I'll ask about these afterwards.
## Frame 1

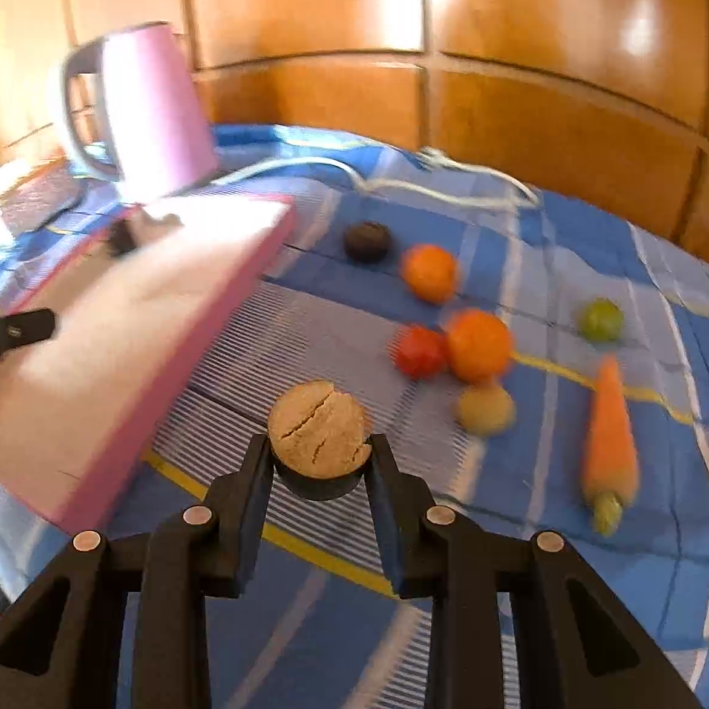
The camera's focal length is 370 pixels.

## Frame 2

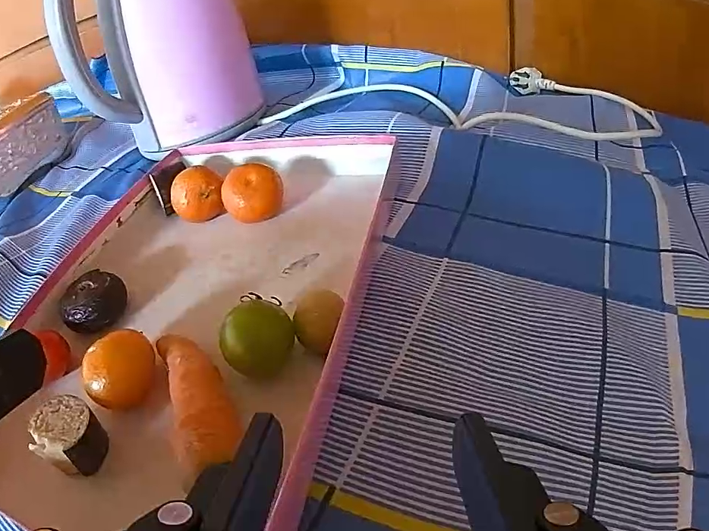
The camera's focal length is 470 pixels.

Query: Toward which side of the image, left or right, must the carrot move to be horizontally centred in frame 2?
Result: right
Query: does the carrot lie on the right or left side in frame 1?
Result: right
